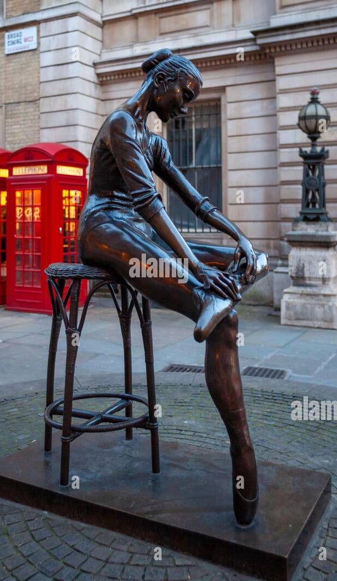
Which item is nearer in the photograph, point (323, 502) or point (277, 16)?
point (323, 502)

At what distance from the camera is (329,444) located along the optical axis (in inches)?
159

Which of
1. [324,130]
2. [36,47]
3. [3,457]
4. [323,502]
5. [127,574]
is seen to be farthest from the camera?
[36,47]

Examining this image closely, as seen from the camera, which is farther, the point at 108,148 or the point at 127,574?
the point at 108,148

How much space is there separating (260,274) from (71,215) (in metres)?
8.04

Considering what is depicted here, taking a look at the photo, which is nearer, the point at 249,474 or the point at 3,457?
the point at 249,474

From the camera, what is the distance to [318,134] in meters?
9.50

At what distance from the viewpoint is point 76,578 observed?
240 cm

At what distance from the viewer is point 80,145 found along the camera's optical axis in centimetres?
1228

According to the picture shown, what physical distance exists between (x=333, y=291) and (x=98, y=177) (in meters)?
6.62

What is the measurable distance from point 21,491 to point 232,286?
162 centimetres

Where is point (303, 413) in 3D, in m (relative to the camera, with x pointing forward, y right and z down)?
(4.75, 1.13, 1.03)

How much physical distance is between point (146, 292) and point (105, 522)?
1.16m

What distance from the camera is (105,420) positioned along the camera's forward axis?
3.29 metres

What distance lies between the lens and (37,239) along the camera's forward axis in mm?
10285

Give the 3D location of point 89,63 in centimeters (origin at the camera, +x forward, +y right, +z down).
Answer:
(1257, -175, -504)

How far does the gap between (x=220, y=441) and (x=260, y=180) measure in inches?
317

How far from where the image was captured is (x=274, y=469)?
3.23 m

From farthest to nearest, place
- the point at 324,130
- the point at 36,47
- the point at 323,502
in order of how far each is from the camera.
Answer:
1. the point at 36,47
2. the point at 324,130
3. the point at 323,502

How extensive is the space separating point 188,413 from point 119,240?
2.26m

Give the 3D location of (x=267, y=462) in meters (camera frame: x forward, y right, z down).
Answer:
(3.33, 0.58, 1.01)

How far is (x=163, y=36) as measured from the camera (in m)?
12.2

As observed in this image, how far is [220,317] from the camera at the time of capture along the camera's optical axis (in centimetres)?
247
